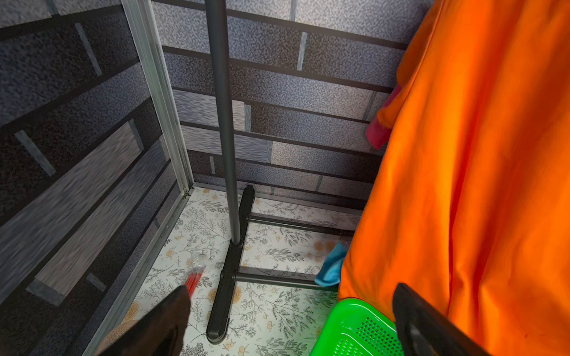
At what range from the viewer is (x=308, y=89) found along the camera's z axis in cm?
49.0

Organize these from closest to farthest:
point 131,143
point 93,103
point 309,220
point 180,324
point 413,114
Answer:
point 180,324
point 413,114
point 93,103
point 131,143
point 309,220

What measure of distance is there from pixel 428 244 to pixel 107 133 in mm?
597

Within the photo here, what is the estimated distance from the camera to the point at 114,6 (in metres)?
0.371

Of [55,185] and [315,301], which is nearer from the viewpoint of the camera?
[55,185]

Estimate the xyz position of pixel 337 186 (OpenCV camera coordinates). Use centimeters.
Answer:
(17.5, 2.7, 68.7)

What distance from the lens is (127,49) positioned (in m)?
0.414

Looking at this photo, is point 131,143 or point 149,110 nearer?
point 131,143

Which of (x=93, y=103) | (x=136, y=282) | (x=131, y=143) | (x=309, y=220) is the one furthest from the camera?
(x=309, y=220)

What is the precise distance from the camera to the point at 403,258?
1.175 ft

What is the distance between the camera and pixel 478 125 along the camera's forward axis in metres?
0.250

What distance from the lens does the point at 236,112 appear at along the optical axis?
0.547m

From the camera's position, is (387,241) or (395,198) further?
(387,241)

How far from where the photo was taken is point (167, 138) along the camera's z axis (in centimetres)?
58.7

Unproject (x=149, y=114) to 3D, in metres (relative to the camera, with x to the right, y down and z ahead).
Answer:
(-0.331, -0.147, 0.511)

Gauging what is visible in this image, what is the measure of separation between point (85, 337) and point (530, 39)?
81.3 cm

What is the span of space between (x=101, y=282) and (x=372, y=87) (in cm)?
71.8

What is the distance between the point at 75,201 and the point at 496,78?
0.626 metres

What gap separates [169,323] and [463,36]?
361 millimetres

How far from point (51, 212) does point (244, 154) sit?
40.8 cm

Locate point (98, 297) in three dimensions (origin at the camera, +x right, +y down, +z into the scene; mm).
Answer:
(-395, 238, 447)

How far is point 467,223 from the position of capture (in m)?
0.272

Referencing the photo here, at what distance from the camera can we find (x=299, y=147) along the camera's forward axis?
0.601m
